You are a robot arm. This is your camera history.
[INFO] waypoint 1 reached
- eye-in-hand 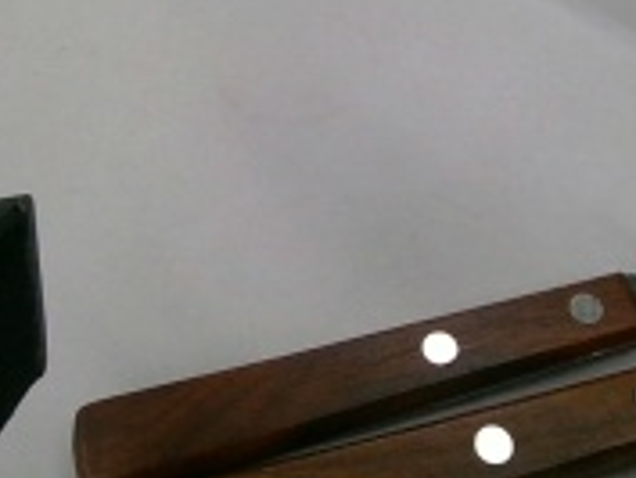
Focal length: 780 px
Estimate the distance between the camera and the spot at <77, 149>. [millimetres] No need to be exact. 175
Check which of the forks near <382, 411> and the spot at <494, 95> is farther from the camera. spot at <494, 95>
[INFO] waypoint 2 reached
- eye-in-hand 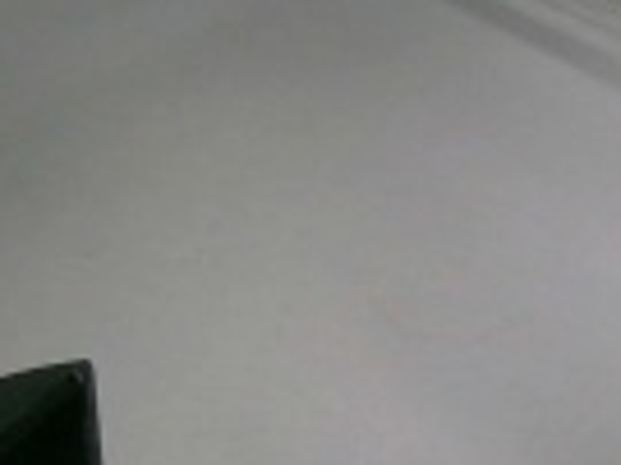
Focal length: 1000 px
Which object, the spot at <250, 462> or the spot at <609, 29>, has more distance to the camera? spot at <609, 29>
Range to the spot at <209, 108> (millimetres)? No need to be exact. 256
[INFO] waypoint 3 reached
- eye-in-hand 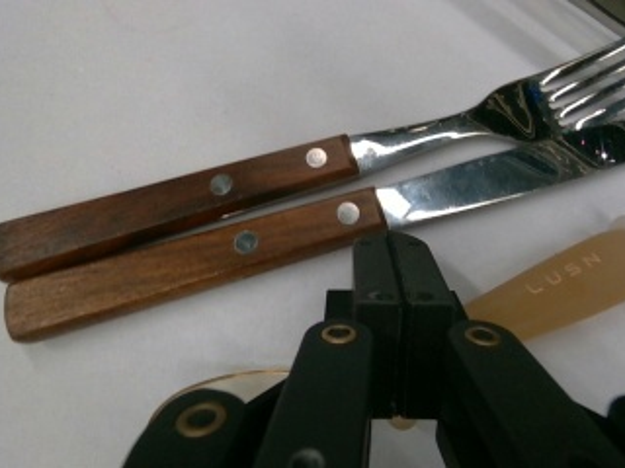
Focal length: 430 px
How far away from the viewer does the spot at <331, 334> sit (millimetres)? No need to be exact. 69
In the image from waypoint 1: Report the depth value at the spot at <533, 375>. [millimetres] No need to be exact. 135
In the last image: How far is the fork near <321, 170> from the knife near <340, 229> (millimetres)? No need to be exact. 17
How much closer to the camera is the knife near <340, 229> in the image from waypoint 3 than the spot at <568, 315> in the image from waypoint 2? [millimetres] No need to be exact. 70
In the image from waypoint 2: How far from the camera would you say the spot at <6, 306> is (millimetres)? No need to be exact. 217
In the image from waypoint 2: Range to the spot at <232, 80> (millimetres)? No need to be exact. 263
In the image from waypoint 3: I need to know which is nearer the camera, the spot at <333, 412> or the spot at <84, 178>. spot at <333, 412>
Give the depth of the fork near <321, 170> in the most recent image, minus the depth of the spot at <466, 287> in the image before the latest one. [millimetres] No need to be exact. -76
